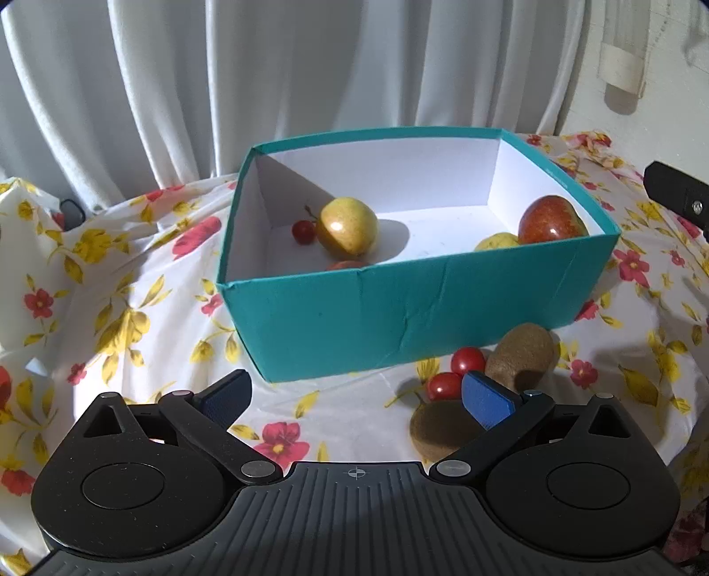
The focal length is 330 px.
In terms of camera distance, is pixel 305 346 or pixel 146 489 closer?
pixel 146 489

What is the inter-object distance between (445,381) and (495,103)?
0.57m

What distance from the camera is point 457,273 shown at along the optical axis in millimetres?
183

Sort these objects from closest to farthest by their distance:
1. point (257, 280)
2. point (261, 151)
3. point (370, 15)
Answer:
point (257, 280)
point (261, 151)
point (370, 15)

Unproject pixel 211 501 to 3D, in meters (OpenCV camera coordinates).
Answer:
(-0.026, 0.038, 0.048)

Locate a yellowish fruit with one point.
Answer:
(496, 241)

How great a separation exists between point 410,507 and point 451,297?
16.0 centimetres

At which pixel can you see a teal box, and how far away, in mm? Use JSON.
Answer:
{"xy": [399, 310], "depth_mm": 199}

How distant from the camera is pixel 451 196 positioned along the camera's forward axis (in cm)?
38.5

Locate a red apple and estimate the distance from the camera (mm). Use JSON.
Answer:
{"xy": [552, 219], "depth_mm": 208}

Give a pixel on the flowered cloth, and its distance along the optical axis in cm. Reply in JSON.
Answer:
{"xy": [133, 310], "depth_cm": 30.2}

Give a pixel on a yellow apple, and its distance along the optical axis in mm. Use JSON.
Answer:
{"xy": [348, 227], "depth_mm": 301}

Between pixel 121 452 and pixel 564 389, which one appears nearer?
pixel 121 452

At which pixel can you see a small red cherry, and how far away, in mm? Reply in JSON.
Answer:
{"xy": [304, 231], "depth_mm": 345}

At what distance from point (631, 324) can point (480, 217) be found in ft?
0.73

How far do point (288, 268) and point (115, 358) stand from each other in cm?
20.3

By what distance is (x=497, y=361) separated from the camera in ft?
0.71

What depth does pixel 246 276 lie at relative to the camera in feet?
0.78

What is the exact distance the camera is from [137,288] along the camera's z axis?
32.2 centimetres

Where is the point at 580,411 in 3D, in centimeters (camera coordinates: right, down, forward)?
(6.7, 3.5, 7.7)

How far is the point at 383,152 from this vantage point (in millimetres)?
334

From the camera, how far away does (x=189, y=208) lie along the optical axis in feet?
1.39

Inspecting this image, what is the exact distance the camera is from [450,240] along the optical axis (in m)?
0.35
